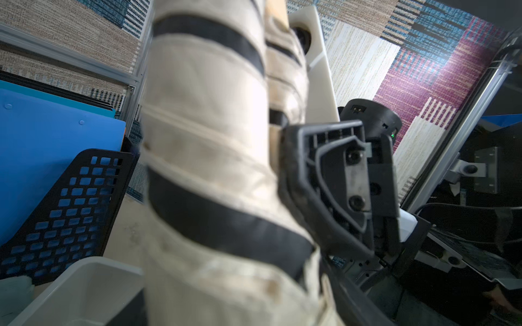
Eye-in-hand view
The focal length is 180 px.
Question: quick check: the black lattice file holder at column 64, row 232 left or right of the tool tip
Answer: left

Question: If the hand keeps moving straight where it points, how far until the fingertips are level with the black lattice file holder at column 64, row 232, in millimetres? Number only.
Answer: 180

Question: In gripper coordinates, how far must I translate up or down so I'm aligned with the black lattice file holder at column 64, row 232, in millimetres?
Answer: down by 180

